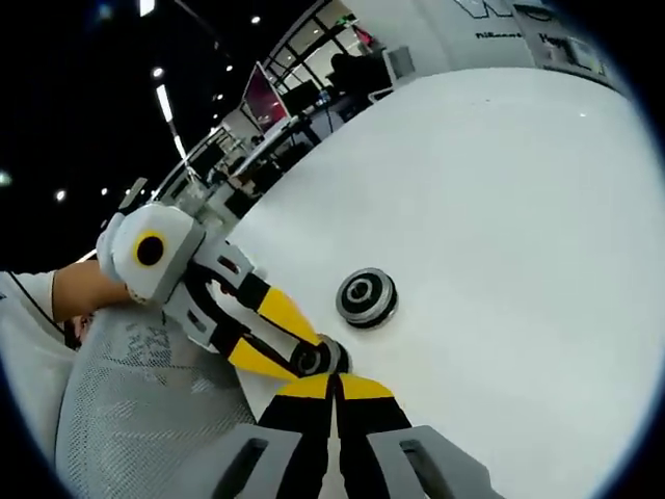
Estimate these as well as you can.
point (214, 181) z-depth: 3003 mm.
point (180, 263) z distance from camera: 144 mm.
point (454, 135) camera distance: 235 mm.
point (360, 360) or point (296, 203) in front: Point (360, 360).
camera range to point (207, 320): 140 mm.
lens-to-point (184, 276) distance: 156 mm.
